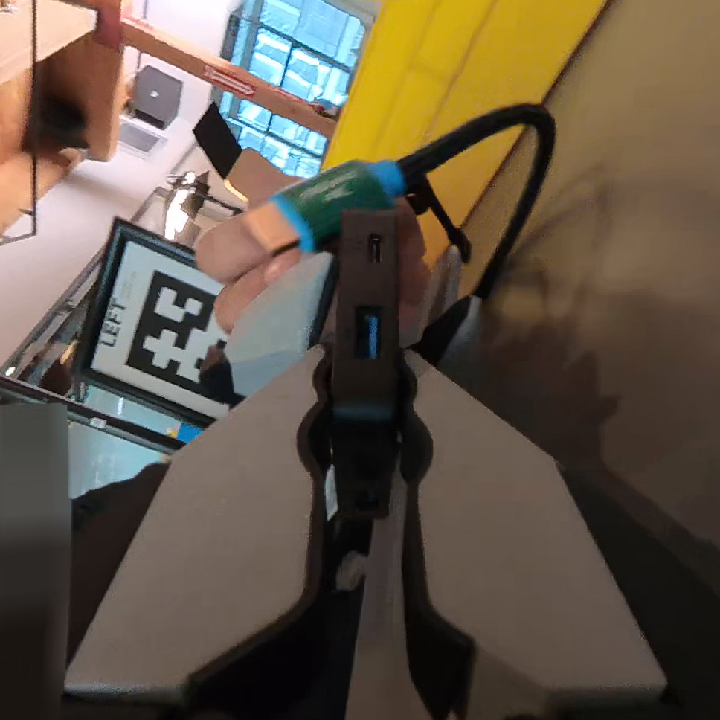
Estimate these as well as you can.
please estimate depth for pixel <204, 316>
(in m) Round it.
around 0.86 m
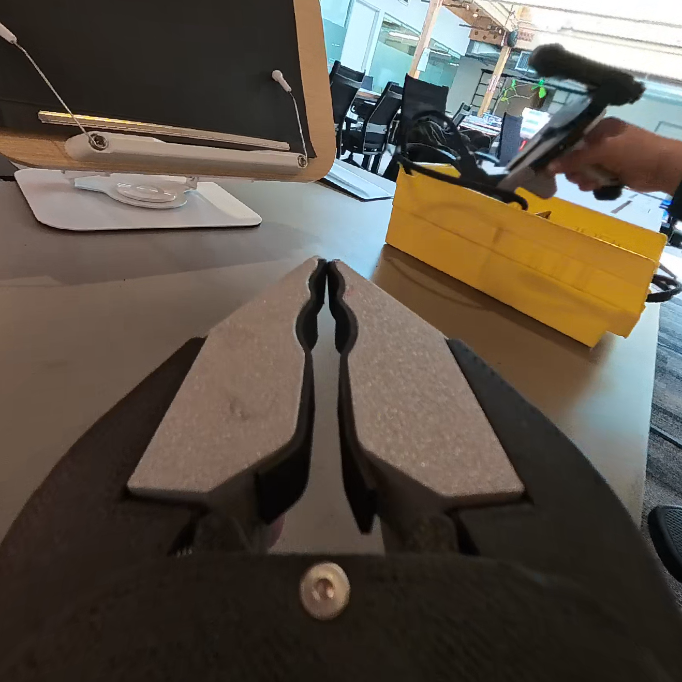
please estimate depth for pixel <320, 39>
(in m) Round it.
around 0.43 m
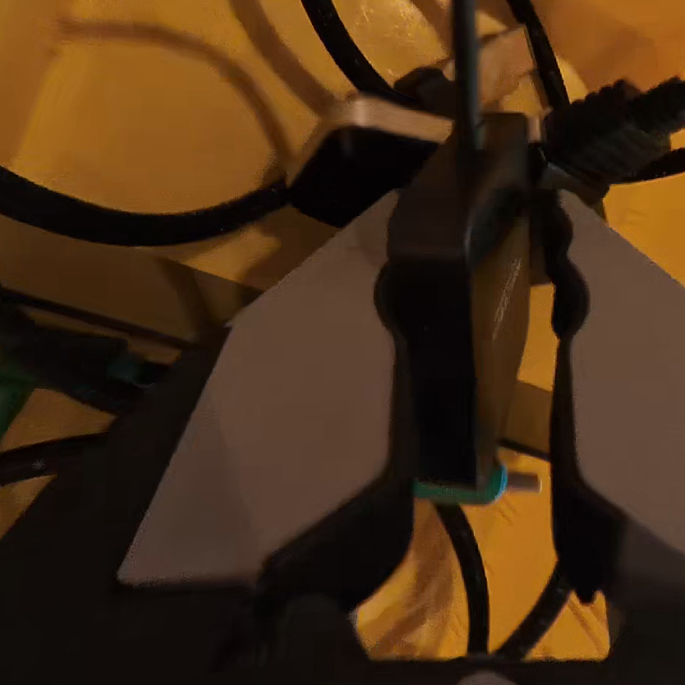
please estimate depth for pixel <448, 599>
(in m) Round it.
around 0.26 m
